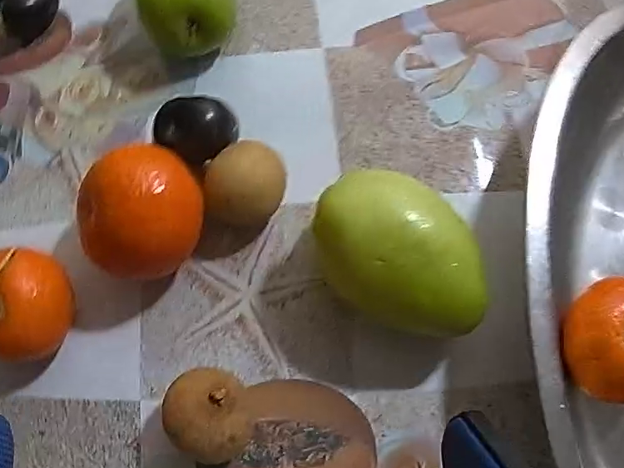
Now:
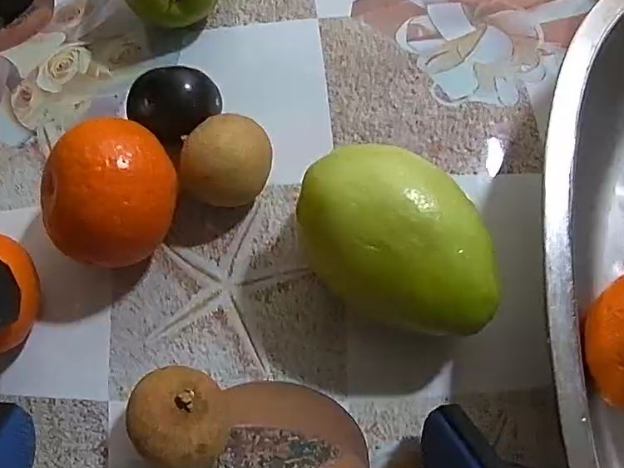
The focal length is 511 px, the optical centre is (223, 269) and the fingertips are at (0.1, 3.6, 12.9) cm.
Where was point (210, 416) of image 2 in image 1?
[237, 411]
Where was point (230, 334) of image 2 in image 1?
[251, 338]
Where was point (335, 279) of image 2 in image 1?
[346, 289]
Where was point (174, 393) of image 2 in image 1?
[208, 391]
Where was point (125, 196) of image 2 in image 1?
[158, 217]
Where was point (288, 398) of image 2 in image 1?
[303, 394]
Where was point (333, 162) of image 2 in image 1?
[344, 187]
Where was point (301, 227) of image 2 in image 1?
[316, 244]
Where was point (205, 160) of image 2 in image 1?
[227, 184]
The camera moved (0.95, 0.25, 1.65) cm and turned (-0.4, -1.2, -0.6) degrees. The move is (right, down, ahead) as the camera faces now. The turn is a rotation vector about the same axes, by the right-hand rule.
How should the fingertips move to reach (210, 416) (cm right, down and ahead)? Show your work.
In image 1: (237, 411)
Lens distortion: small
With the camera's turn undone = (237, 411) rotated by (0.4, 1.2, 0.6) degrees = (246, 407)
Parallax in x = 246 - 210 = 36 px
Pixels from centre = 246 - 223 = 23 px
Depth = (focal length × move right - pixels from centre × move ahead) / parallax = (511 × 0.95 - 23 × 1.65) / 36 = (485.45 - 37.95) / 36 = 447.5 / 36 = 12.4 cm
Right of the camera = (x - centre x) × depth / focal length = (210 - 223) × 12.4 / 511 = -0.3 cm
Down from the camera = (y - centre y) × depth / focal length = (416 - 269) × 12.4 / 511 = 3.6 cm
Offset = (right, down, depth) - fingertips = (-0.3, 3.6, 12.4) - (0.1, 3.6, 12.9) = (-0.4, 0.0, -0.5) cm
Between the fingers? yes
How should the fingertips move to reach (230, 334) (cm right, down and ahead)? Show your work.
In image 1: (251, 338)
Lens distortion: small
With the camera's turn undone = (251, 338) rotated by (0.4, 1.2, 0.6) degrees = (261, 335)
Parallax in x = 261 - 230 = 31 px
Pixels from centre = 261 - 223 = 38 px
Depth = (focal length × move right - pixels from centre × move ahead) / parallax = (511 × 0.95 - 38 × 1.65) / 31 = (485.45 - 62.7) / 31 = 422.75 / 31 = 13.6 cm
Right of the camera = (x - centre x) × depth / focal length = (230 - 223) × 13.6 / 511 = 0.2 cm
Down from the camera = (y - centre y) × depth / focal length = (334 - 269) × 13.6 / 511 = 1.7 cm
Offset = (right, down, depth) - fingertips = (0.2, 1.7, 13.6) - (0.1, 3.6, 12.9) = (0.1, -1.9, 0.7) cm
Between the fingers? maybe
